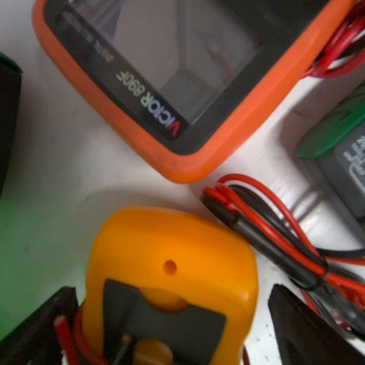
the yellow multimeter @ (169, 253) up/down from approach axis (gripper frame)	up: 4 centimeters
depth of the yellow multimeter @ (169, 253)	7 centimeters
